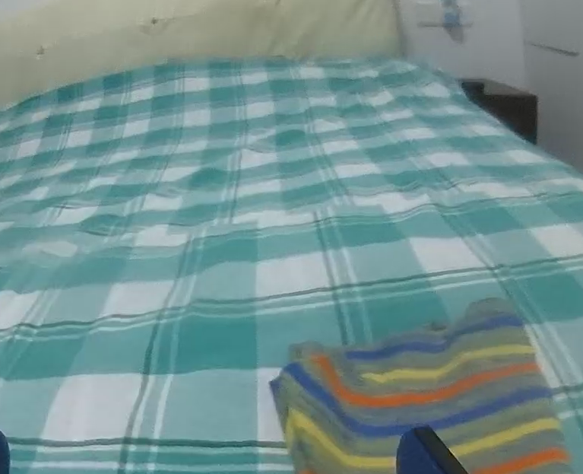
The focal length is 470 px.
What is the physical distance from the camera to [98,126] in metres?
1.249

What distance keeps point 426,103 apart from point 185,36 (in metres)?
0.779

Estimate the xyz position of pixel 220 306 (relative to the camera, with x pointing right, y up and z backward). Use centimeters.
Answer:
(-7.0, -6.8, -45.4)

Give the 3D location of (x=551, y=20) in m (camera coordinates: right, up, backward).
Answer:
(1.038, 0.845, -1.477)

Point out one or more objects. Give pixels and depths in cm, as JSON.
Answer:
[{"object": "headboard", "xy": [184, 20], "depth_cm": 140.1}]

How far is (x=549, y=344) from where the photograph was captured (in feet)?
1.177

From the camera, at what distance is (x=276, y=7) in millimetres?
1430

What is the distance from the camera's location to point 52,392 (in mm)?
354

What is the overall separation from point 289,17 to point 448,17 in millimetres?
684

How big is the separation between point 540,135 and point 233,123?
136.1 centimetres

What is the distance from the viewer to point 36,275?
0.566 m

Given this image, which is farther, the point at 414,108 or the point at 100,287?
the point at 414,108

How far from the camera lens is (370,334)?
396 mm

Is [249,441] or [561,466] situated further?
[249,441]

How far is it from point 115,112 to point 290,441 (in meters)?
1.227

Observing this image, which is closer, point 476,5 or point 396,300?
point 396,300

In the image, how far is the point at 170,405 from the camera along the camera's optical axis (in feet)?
1.116

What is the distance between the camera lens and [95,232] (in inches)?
27.13
